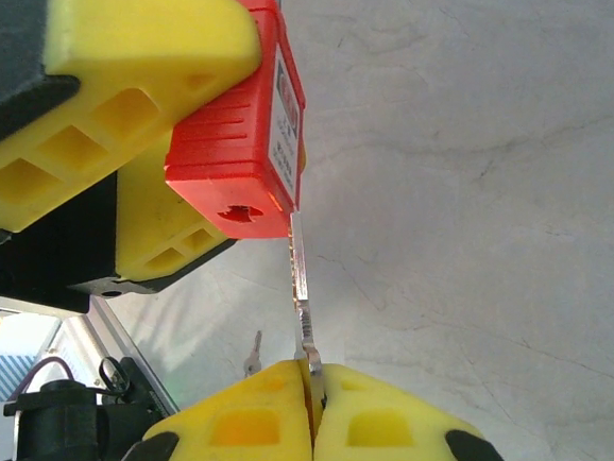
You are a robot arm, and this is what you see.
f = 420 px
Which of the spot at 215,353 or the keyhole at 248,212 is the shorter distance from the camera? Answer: The keyhole at 248,212.
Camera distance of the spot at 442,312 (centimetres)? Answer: 32.1 centimetres.
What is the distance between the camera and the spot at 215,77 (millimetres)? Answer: 79 millimetres.
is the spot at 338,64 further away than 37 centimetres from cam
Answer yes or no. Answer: Yes.
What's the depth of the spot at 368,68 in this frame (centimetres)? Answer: 43.3 centimetres.
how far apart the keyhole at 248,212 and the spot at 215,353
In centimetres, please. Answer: 38.2 centimetres.
